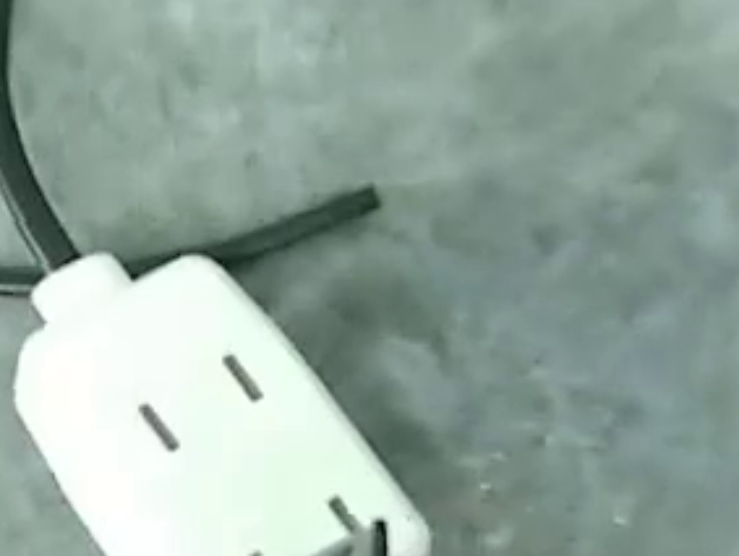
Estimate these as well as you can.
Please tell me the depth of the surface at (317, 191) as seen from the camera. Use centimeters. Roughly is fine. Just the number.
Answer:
17
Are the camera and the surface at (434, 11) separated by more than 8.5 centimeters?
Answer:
Yep
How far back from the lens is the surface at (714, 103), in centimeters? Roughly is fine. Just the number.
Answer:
17
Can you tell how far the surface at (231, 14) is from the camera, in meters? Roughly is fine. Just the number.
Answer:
0.18
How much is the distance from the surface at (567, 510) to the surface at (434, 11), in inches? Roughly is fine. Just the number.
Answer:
3
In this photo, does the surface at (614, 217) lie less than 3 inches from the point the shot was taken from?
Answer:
Nope
